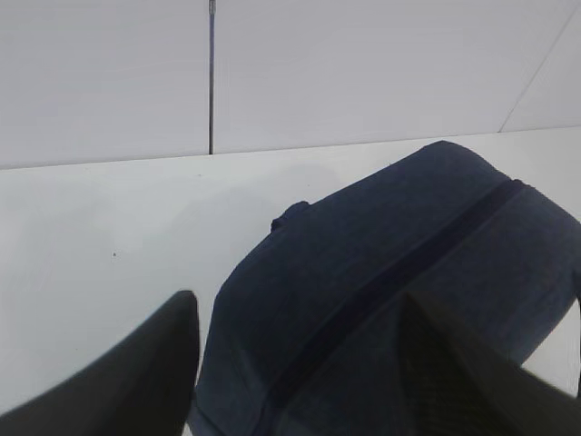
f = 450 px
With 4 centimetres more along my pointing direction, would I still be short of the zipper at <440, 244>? Yep
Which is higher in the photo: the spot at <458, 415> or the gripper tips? The gripper tips
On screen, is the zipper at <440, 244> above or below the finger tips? Above
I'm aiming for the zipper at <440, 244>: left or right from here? right
